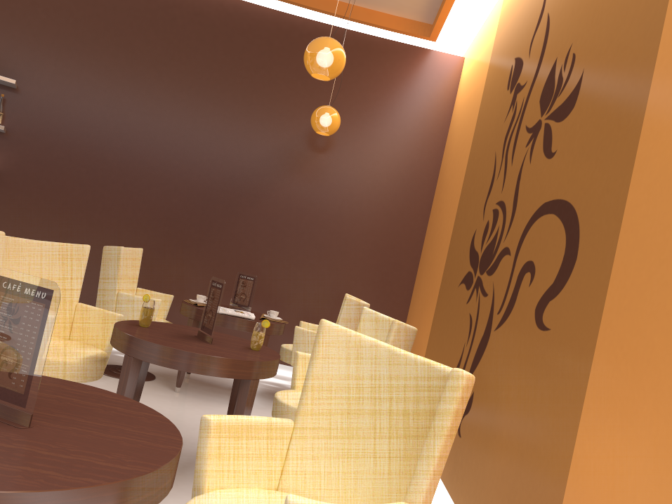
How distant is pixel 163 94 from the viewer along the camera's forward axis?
651 cm

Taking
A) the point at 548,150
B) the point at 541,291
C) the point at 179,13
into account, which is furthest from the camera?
the point at 179,13

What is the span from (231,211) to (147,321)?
3467 millimetres

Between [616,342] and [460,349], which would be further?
[460,349]

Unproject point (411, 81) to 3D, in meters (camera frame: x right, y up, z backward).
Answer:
(0.82, 1.87, -6.80)

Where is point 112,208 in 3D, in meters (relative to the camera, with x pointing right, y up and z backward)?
(-2.30, 0.45, -6.41)

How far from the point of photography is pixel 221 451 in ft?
6.19

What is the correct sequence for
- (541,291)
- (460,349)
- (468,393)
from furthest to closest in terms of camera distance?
(460,349)
(541,291)
(468,393)

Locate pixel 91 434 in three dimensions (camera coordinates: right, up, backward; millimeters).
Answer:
(-577, -430, -1474)

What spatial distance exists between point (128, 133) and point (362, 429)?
5.30m

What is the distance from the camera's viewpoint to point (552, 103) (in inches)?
127

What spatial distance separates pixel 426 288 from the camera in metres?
5.88

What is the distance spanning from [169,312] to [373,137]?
9.37ft

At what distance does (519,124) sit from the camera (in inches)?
150

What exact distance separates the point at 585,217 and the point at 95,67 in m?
5.45

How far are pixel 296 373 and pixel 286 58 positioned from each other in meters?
4.17

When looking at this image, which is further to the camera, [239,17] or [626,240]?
[239,17]

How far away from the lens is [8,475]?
3.78 ft

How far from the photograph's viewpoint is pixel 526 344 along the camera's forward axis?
2796mm

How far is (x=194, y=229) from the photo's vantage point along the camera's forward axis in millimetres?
6580

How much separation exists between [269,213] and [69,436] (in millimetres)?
5323

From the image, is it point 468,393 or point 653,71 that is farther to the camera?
point 653,71

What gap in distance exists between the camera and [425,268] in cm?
621
